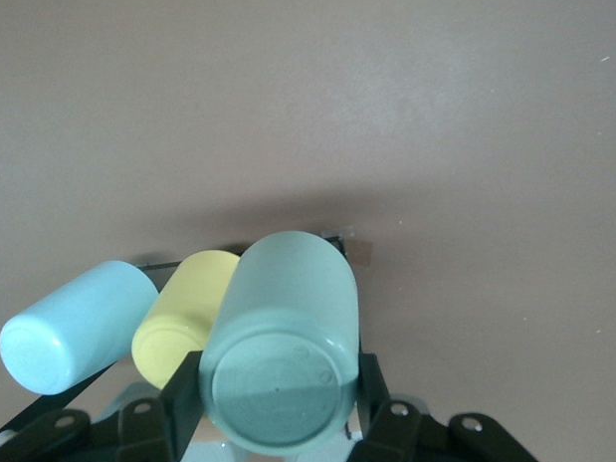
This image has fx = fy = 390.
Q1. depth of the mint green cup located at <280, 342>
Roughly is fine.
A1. Estimated at 129 millimeters.

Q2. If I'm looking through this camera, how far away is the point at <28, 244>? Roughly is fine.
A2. 402 millimeters.

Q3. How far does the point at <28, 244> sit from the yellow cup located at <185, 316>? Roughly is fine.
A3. Just about 282 millimeters.

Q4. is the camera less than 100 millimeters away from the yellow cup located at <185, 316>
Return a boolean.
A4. False

